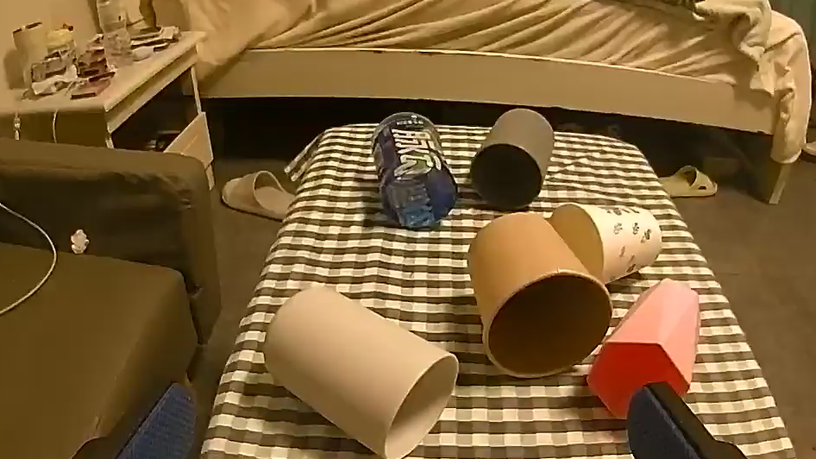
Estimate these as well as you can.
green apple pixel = Not in frame.
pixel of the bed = x=473, y=6
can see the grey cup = Yes.
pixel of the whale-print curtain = No whale-print curtain visible.
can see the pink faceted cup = Yes.
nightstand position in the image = x=119, y=86
